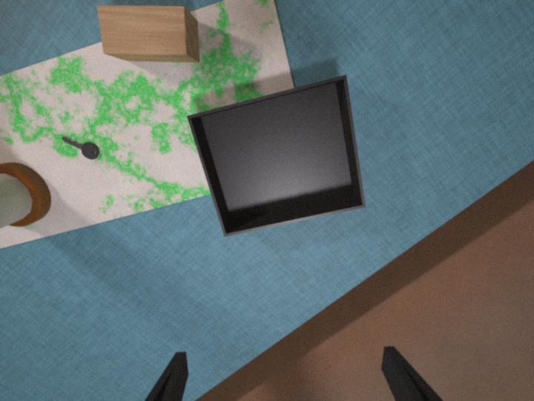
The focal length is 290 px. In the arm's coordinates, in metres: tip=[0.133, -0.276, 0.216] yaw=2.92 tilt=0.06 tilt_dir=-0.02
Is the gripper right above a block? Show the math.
Block: pixel (149, 33)
Where the gripper would land: (280, 189)
Error right in the image ≈ -0.136 m
Error up in the image ≈ 0.179 m
Image right, in the arm's axes = (cos(yaw), sin(yaw)) = (cos(2.92), sin(2.92)) = (-0.976, 0.220)
Image up, in the arm's axes = (-sin(yaw), cos(yaw)) = (-0.220, -0.976)
Move = error right × image right + error up × image up = -0.136 × (-0.976, 0.220) + 0.179 × (-0.220, -0.976) = (0.093, -0.205) m
Target = tip + move = (0.133, -0.276) + (0.093, -0.205) = (0.226, -0.481) m
Length of the move = √(0.093² + (-0.205)²) = 0.225 m
Lined up (within 0.02 m)? 0.225 ≥ 0.02, so no
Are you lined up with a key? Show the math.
Key: pixel (84, 148)
Where the gripper would land: (280, 189)
Error right in the image ≈ -0.262 m
Error up in the image ≈ 0.057 m
Image right, in the arm's axes = (cos(yaw), sin(yaw)) = (cos(2.92), sin(2.92)) = (-0.976, 0.220)
Image up, in the arm's axes = (-sin(yaw), cos(yaw)) = (-0.220, -0.976)
Move = error right × image right + error up × image up = -0.262 × (-0.976, 0.220) + 0.057 × (-0.220, -0.976) = (0.243, -0.113) m
Target = tip + move = (0.133, -0.276) + (0.243, -0.113) = (0.376, -0.389) m
Length of the move = √(0.243² + (-0.113)²) = 0.268 m
Lined up (within 0.02 m)? 0.268 ≥ 0.02, so no
